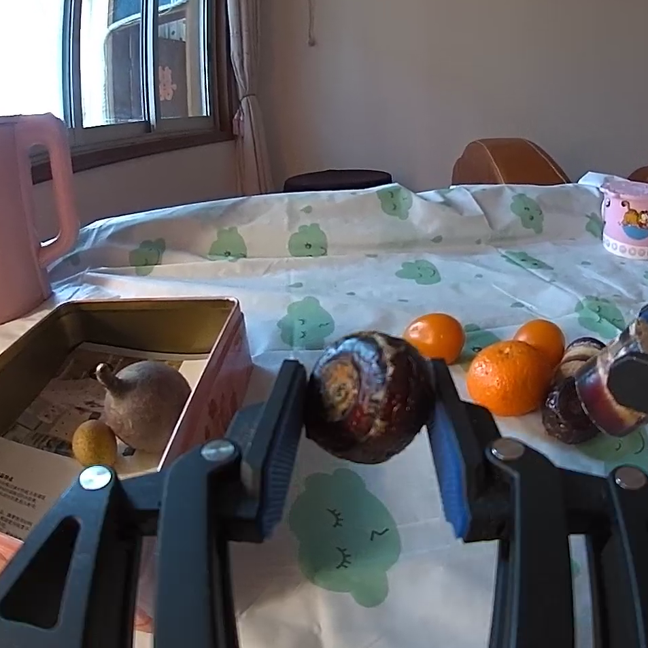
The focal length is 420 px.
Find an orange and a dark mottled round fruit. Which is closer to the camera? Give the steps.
Orange: at (436, 336), depth ≈ 25.6 cm
Dark mottled round fruit: at (368, 391), depth ≈ 9.6 cm
Depths: 9.6 < 25.6
Closer to the camera: dark mottled round fruit
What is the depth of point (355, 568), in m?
0.13
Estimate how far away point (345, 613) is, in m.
0.11
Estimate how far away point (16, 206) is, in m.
0.32
